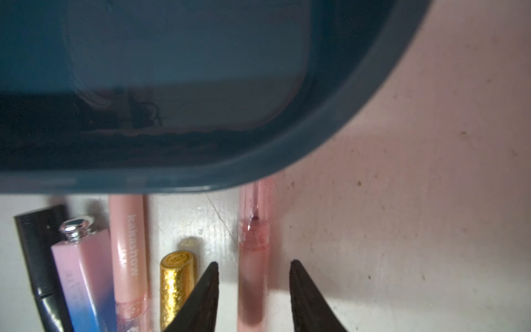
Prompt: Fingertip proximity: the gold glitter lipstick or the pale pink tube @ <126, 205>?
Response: gold glitter lipstick

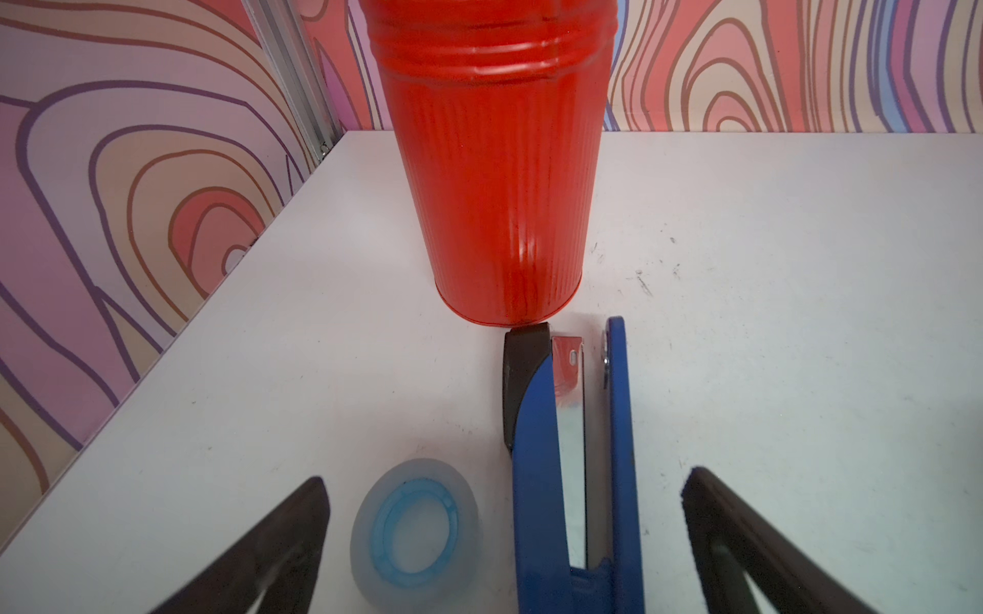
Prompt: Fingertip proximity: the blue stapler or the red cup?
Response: blue stapler

